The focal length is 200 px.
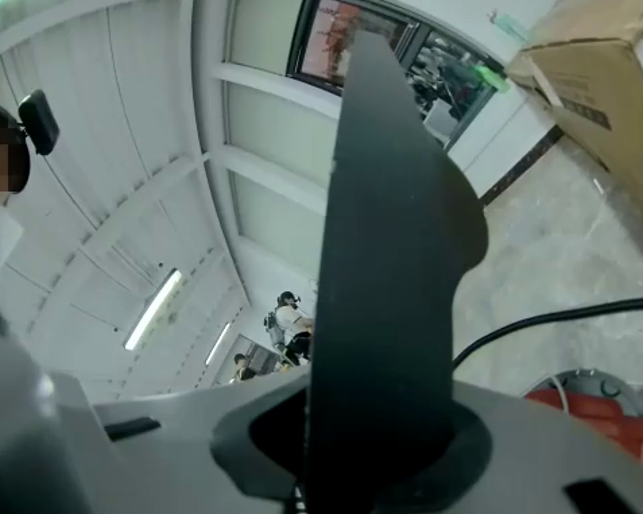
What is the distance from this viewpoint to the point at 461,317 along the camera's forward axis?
99.4 cm

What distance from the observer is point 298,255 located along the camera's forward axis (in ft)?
10.686

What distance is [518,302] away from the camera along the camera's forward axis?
64.8 cm

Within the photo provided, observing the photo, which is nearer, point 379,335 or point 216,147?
point 379,335

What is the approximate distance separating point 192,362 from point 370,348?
5684mm

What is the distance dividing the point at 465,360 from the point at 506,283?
1.480 feet

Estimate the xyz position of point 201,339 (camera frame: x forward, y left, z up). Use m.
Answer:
(4.486, 2.941, -1.934)

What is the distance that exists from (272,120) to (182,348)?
4594mm

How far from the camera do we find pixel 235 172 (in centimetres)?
244.8

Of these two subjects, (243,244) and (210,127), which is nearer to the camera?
(210,127)

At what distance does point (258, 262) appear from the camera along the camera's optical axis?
3790 millimetres

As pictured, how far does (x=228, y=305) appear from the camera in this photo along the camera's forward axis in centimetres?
509.1

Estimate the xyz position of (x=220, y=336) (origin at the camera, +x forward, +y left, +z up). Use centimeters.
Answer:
(485.7, 261.9, -198.6)

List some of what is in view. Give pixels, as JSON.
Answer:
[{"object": "black nozzle", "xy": [382, 251]}]

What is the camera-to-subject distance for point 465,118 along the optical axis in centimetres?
109.4

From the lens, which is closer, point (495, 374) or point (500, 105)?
point (495, 374)

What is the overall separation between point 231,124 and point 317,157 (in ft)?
3.512

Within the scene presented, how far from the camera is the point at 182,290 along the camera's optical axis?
10.429ft
